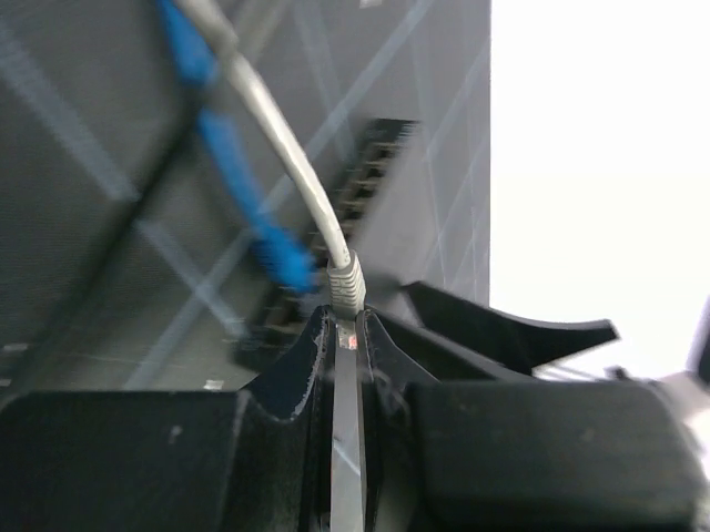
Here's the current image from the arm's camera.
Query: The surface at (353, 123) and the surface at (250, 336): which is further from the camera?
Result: the surface at (353, 123)
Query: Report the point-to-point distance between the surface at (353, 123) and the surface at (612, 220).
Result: 18.5 inches
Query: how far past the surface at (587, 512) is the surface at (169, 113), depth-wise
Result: 4.1 inches
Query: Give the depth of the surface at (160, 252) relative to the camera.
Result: 5.5 inches
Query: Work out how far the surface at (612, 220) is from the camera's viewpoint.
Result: 22.1 inches
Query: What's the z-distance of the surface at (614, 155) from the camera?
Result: 19.4 inches
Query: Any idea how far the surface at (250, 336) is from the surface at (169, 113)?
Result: 3.7 inches
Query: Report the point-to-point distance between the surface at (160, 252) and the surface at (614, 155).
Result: 20.3 inches
